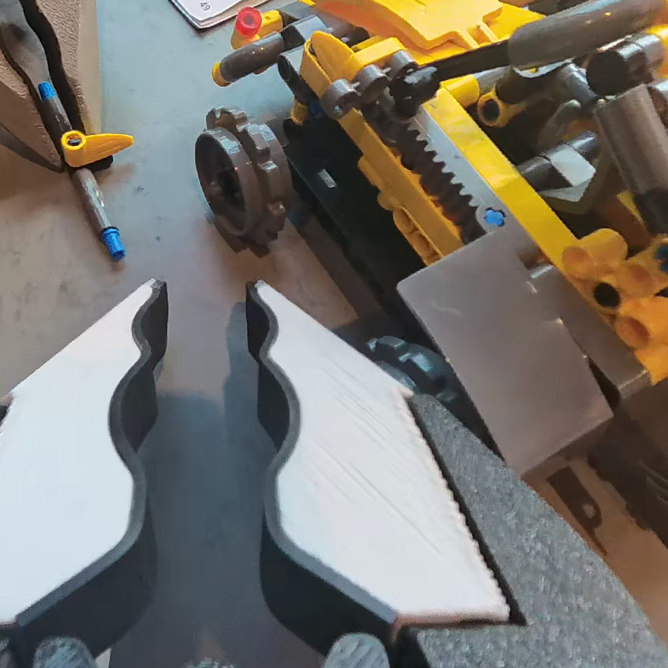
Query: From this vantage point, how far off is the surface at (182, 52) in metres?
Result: ~0.201 metres
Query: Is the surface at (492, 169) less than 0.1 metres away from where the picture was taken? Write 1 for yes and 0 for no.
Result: 0
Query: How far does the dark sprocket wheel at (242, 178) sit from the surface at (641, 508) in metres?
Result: ~0.121 metres
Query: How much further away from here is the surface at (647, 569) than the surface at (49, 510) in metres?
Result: ~0.100 metres
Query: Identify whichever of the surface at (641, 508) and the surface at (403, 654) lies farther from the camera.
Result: the surface at (641, 508)
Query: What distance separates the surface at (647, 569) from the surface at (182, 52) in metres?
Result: ~0.215 metres
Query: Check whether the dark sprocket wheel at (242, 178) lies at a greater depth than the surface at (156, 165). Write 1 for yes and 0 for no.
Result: 0
